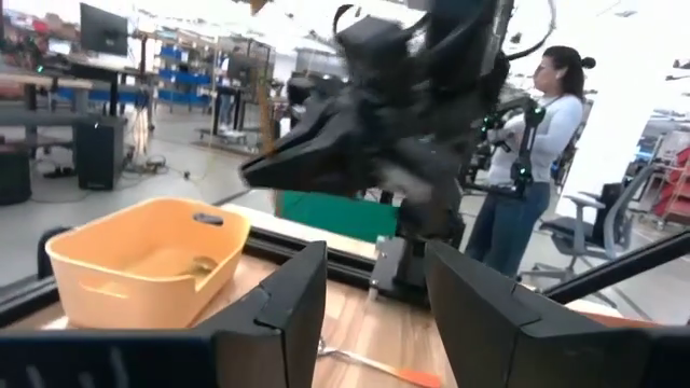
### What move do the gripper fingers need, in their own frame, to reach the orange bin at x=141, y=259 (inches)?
left 11.0 in, down 6.9 in, forward 11.8 in

